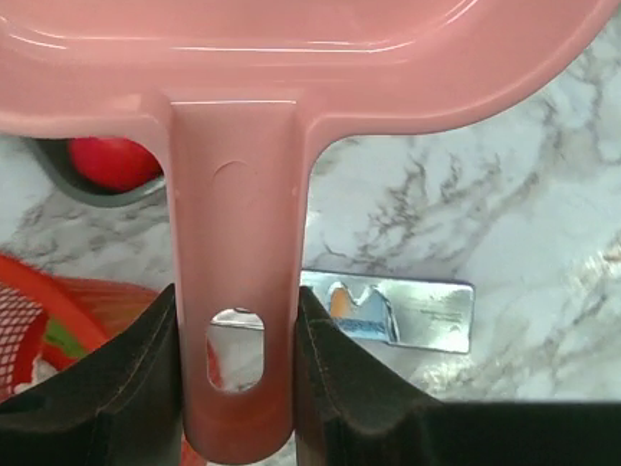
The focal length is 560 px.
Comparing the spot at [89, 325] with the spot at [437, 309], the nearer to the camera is the spot at [89, 325].
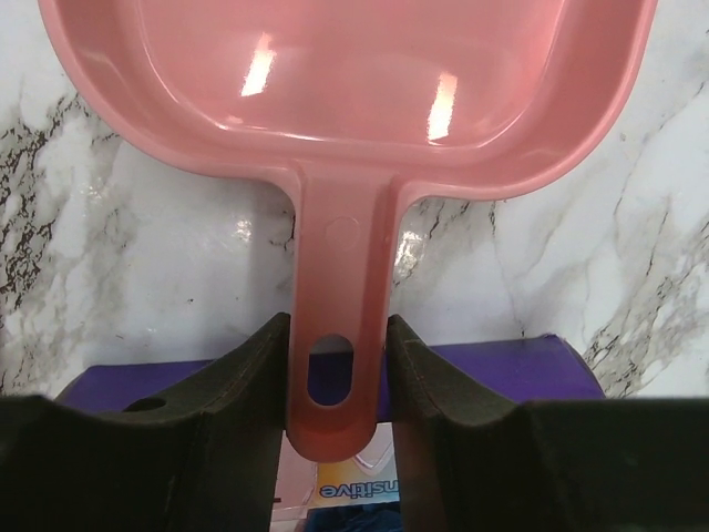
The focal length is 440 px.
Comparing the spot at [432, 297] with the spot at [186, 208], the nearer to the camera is the spot at [186, 208].
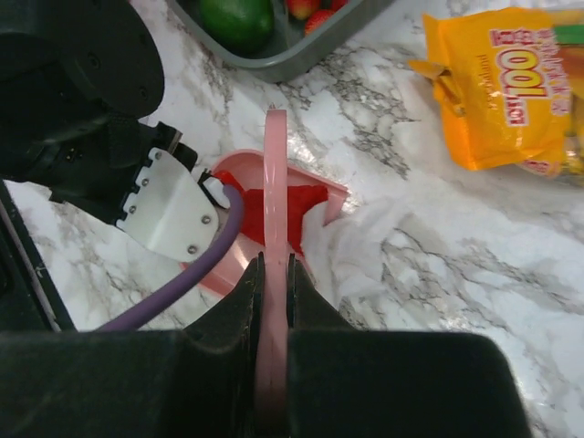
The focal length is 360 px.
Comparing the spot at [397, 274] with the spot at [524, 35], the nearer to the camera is the spot at [524, 35].
